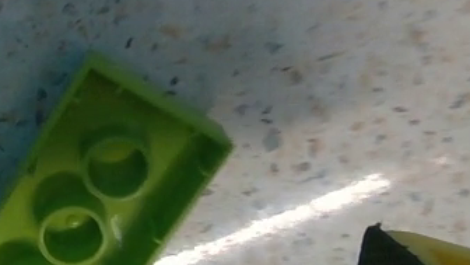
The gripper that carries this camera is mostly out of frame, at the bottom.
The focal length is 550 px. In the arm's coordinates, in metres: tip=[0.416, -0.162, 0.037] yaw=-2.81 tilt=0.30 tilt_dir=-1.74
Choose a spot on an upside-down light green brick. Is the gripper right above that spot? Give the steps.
Upside-down light green brick: at (97, 233)
Going straight down, the gripper lands at: (165, 223)
Error right in the picture ≈ -0.014 m
Error up in the picture ≈ -0.003 m
Picture right, in the arm's axes = (cos(yaw), sin(yaw)) = (cos(-2.81), sin(-2.81)) = (-0.946, -0.326)
Picture up, in the arm's axes = (-sin(yaw), cos(yaw)) = (0.326, -0.946)
Move = error right × picture right + error up × picture up = -0.014 × (-0.946, -0.326) + (-0.003) × (0.326, -0.946) = (0.012, 0.007) m
Goal = tip + move = (0.416, -0.162) + (0.012, 0.007) = (0.428, -0.155) m
Distance to move = √(0.012² + 0.007²) = 0.014 m
Lined up (within 0.02 m)? 0.014 < 0.02, so yes
